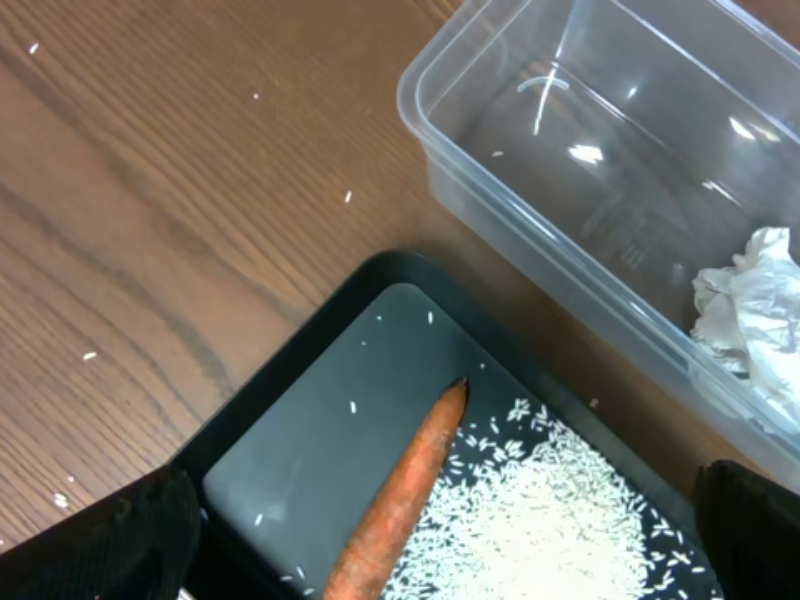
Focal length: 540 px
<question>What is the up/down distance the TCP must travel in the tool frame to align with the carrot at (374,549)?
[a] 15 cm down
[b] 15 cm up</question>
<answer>[a]</answer>
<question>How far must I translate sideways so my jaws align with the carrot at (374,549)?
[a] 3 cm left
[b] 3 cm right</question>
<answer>[a]</answer>
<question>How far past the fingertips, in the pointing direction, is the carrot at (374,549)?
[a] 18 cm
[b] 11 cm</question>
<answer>[b]</answer>
